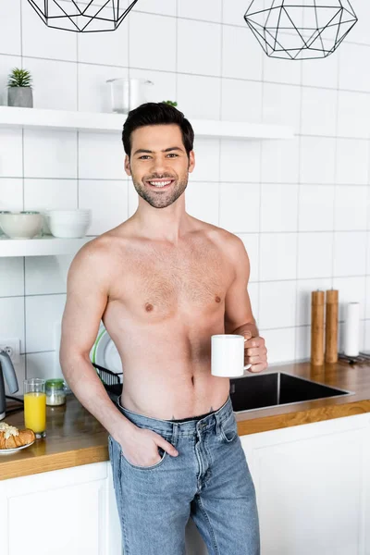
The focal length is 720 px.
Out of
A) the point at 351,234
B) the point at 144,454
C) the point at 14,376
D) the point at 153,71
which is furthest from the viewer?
the point at 351,234

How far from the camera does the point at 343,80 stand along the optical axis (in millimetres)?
2906

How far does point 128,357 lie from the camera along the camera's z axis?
5.94 ft

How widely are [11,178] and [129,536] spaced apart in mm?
1172

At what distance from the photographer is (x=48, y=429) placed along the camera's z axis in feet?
6.61

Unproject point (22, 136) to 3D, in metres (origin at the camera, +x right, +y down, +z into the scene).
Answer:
(-0.52, -0.45, 2.29)

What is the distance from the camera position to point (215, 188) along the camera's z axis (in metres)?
2.67

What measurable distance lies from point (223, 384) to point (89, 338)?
0.39 m

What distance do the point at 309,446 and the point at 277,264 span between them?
2.72 feet

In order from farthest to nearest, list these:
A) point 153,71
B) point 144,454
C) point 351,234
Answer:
point 351,234 > point 153,71 > point 144,454

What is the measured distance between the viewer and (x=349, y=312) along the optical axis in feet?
9.52

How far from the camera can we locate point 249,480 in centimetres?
190

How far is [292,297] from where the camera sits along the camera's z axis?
289 centimetres

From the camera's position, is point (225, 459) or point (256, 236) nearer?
point (225, 459)

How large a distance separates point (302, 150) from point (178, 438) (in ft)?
4.86

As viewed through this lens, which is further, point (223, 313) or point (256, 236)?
point (256, 236)

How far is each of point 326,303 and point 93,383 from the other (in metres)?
1.37

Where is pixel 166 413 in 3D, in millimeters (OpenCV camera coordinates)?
(-45, 341, 1788)

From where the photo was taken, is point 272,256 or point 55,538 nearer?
point 55,538

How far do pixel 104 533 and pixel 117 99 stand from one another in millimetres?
1308

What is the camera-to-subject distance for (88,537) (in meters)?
1.90

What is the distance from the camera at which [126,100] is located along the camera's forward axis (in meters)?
2.28

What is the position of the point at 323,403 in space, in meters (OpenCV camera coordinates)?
(0.44, 0.40, 2.29)
